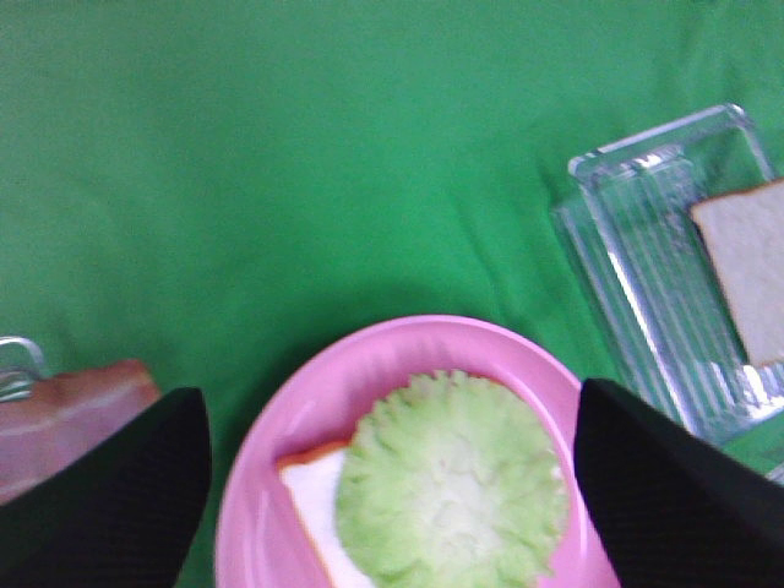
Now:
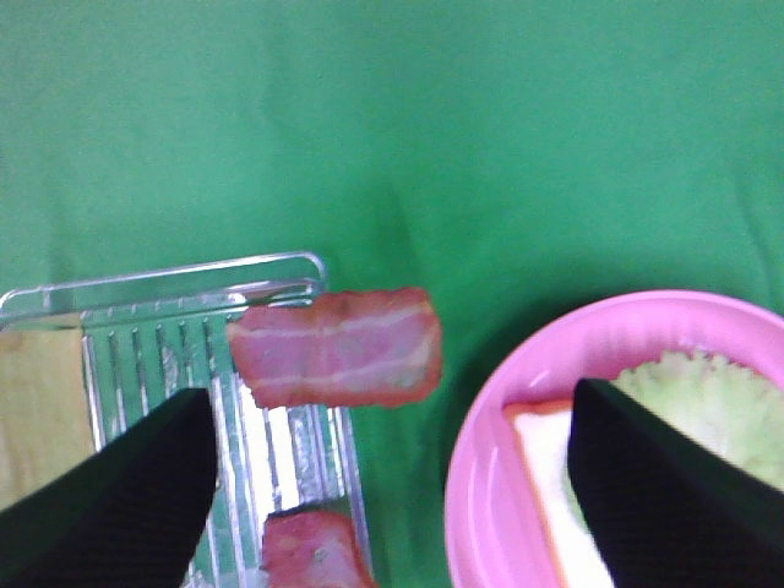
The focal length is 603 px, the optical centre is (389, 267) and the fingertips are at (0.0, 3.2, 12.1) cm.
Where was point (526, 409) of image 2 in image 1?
[292, 461]
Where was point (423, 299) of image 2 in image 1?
[138, 370]
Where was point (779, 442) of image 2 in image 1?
[521, 443]
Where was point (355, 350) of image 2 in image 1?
[78, 438]
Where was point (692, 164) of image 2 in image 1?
[419, 197]
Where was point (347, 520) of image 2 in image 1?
out of view
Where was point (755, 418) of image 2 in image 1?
[497, 424]
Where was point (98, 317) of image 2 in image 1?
out of view
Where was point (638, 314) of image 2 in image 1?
[387, 342]
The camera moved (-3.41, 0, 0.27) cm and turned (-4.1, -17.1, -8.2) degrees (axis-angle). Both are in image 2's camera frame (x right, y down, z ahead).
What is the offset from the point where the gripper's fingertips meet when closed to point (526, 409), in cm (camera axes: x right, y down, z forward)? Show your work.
Match in image 1: (292, 461)
Lens distortion: small
Without the rotation = (292, 461) rotated by (4.1, 17.1, 8.2) degrees = (450, 410)
Parallax in x = 450 − 526 = -76 px
Pixels from centre = 450 − 389 = 61 px
Depth = (focal length × move right − pixels from centre × move ahead) / parallax = (603 × (-3.41) − 61 × 0.27) / (-76) = (-2056.23 − 16.47) / (-76) = -2072.7 / (-76) = 27.3 cm
Right of the camera = (x − centre x) × depth / focal length = (526 − 389) × 27.3 / 603 = 6.2 cm
Down from the camera = (y − centre y) × depth / focal length = (409 − 267) × 27.3 / 603 = 6.4 cm
From the fingertips = (right, down, depth) − fingertips = (6.2, 6.4, 27.3) − (0.0, 3.2, 12.1) = (6.2, 3.2, 15.2) cm
If I closed now, would that point be between the fingertips? no
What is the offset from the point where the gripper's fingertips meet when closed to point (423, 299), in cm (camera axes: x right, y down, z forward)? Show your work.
Match in image 1: (138, 370)
Lens distortion: small
Without the rotation = (138, 370) rotated by (4.1, 17.1, 8.2) degrees = (324, 298)
Parallax in x = 324 − 423 = -99 px
Pixels from centre = 324 − 389 = -65 px
Depth = (focal length × move right − pixels from centre × move ahead) / parallax = (603 × (-3.41) − (-65) × 0.27) / (-99) = (-2056.23 − (-17.55)) / (-99) = -2038.68 / (-99) = 20.6 cm
Right of the camera = (x − centre x) × depth / focal length = (423 − 389) × 20.6 / 603 = 1.2 cm
Down from the camera = (y − centre y) × depth / focal length = (299 − 267) × 20.6 / 603 = 1.1 cm
From the fingertips = (right, down, depth) − fingertips = (1.2, 1.1, 20.6) − (0.0, 3.2, 12.1) = (1.2, -2.1, 8.5) cm
If I closed now, would that point be between the fingertips? no
